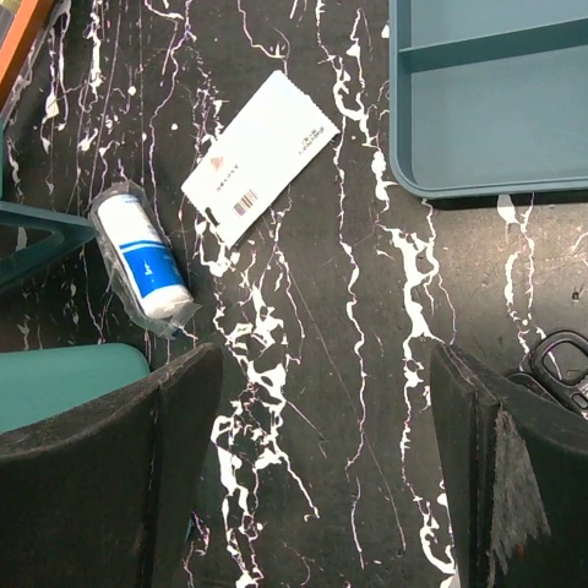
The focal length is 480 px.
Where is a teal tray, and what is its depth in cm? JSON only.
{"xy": [520, 94], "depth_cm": 25.0}
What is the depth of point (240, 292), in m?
0.311
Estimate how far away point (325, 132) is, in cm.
28.7
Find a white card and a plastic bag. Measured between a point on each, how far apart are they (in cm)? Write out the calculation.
White card: pixel (281, 129), depth ~ 29.6 cm
Plastic bag: pixel (139, 262), depth ~ 30.4 cm
Offset in the image plane ~ 12.2 cm
Depth offset = 30.4 - 29.6 = 0.8 cm
Distance = sqrt(offset in the image plane**2 + depth offset**2) = sqrt(12.2**2 + 0.8**2) = 12.2 cm
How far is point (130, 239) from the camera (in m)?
0.307
